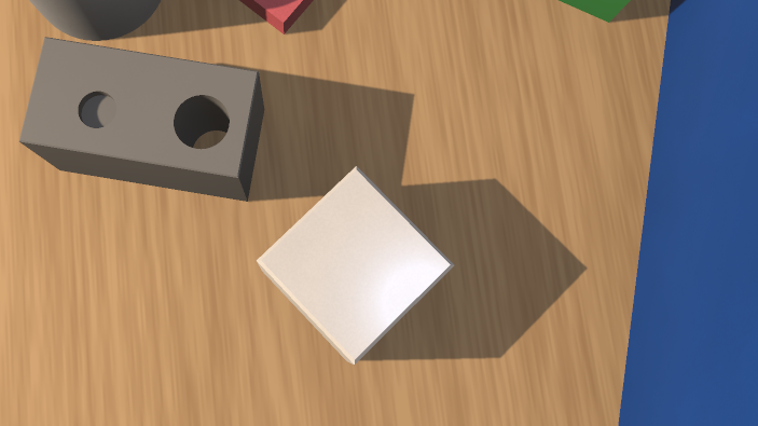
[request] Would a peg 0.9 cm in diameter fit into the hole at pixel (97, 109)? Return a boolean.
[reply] True
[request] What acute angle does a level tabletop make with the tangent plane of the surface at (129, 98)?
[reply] 0 degrees.
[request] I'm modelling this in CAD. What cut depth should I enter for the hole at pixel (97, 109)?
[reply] 0.5 cm.
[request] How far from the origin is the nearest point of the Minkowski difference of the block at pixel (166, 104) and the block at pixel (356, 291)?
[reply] 2.3 cm.
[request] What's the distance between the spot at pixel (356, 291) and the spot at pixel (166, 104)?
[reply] 8.8 cm.
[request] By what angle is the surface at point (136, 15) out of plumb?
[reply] 2 degrees.
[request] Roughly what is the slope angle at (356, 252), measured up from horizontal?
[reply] 0 degrees.
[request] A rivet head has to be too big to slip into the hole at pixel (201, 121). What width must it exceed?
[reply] 1.8 cm.
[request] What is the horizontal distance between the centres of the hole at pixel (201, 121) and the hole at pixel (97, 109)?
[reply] 3.5 cm.
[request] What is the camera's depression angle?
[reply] 80 degrees.
